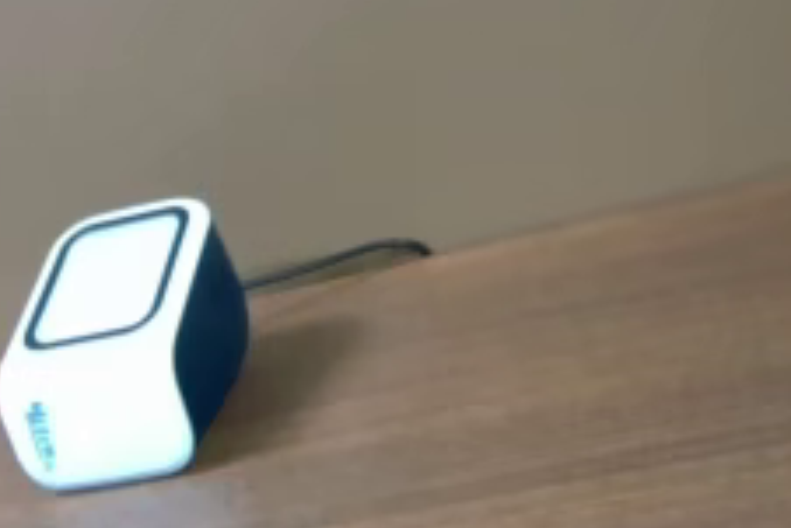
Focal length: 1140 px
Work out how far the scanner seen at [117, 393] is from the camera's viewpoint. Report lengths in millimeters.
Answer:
Approximately 491 millimeters.
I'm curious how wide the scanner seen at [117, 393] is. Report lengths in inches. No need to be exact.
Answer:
Approximately 4 inches.
